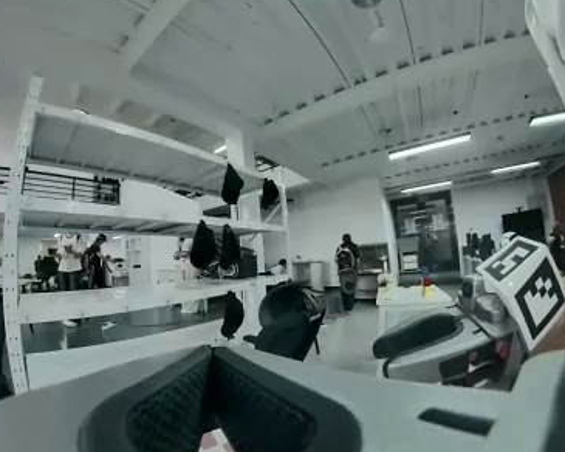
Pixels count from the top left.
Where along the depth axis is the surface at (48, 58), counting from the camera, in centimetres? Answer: 83.8 centimetres
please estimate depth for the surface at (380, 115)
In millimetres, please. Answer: 3050 millimetres
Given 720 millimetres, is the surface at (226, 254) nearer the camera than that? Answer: no
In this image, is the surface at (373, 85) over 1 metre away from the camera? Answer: yes
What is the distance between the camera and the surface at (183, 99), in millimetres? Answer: 1837 millimetres
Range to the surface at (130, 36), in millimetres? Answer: 1185 millimetres
